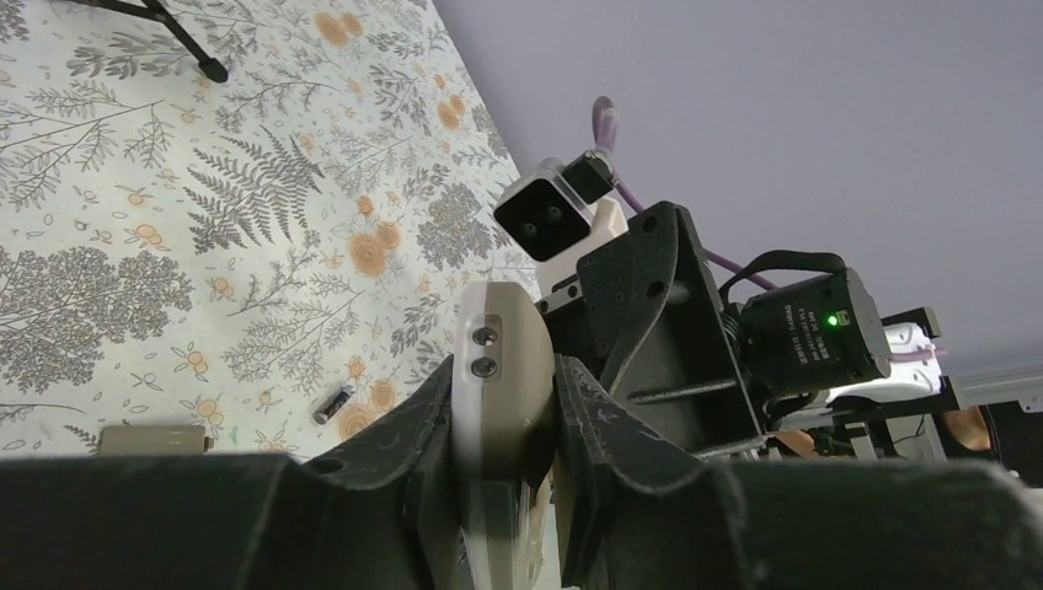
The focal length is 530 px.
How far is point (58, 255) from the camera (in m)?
0.326
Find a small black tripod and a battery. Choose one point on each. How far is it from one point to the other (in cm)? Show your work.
Small black tripod: at (212, 74), depth ≈ 43.9 cm
Battery: at (338, 400), depth ≈ 45.1 cm
Offset across the image ≈ 29.4 cm
Depth offset = 45.1 - 43.9 = 1.2 cm
Total distance = √(offset across the image² + depth offset²) = √(29.4² + 1.2²) = 29.4 cm
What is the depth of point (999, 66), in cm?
57.1
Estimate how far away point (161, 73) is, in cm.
41.3
